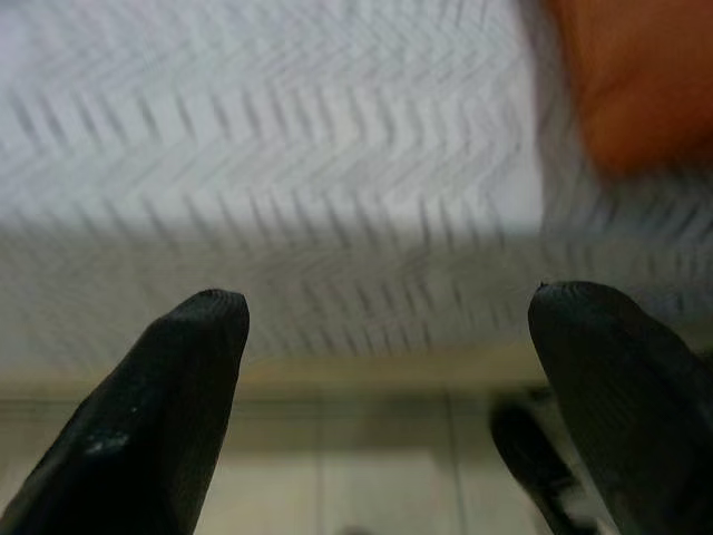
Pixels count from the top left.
Tell me whether the spot at <470, 154> is closer to the camera than the spot at <5, 323>. Return a boolean.
true
need distance the spot at <225, 421> to the spot at <66, 165>
I need it in centimeters.
19.2cm
The spot at <637, 475> nearer to the lens than the spot at <300, 136>? Return a boolean.
true
which one is more distant the spot at <66, 165> or the spot at <225, 421>
the spot at <66, 165>
At what distance from the camera does the spot at <438, 468> appear in centimeters?
60.1cm
Estimate the distance that separates the spot at <300, 136> and the spot at <470, 154>. I need it in centimeters.
9.2cm
